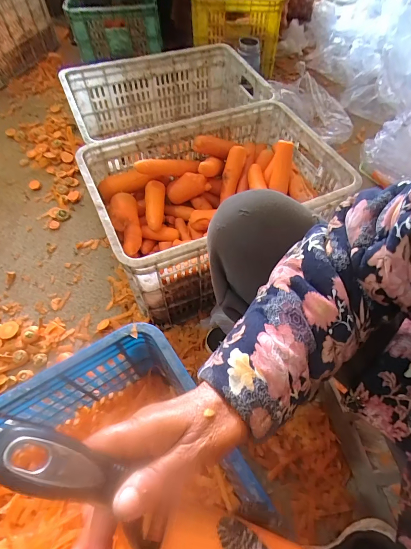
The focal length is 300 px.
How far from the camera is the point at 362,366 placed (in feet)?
1.17

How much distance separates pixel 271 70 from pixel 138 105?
1.190 feet

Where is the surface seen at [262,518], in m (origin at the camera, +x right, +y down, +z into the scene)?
(0.045, 0.189, 0.229)

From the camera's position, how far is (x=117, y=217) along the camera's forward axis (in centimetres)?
63.8

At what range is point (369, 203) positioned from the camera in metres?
0.28

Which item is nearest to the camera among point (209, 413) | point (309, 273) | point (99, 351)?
point (209, 413)

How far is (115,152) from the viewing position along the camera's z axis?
63.9cm

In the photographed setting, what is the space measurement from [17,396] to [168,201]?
49.5 cm

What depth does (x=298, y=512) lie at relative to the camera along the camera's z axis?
1.776ft

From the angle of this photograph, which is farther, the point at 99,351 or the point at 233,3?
the point at 233,3

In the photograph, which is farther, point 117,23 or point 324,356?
point 117,23

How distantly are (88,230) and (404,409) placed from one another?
0.79m

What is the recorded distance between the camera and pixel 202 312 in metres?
0.74

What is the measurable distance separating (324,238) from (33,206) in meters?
0.82

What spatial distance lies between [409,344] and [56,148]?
3.234 ft

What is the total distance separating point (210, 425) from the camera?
0.21m

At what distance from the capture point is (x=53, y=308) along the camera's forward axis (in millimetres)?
737

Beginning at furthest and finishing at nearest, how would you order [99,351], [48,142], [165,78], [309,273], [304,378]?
[48,142] > [165,78] > [99,351] > [309,273] > [304,378]

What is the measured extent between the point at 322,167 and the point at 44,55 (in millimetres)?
1018

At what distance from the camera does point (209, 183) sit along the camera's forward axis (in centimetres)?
68.0

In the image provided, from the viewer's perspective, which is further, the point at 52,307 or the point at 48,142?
the point at 48,142

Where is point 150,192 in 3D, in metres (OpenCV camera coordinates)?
(-0.119, -0.178, 0.670)

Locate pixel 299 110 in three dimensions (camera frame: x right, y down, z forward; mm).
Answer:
(278, -478, 894)
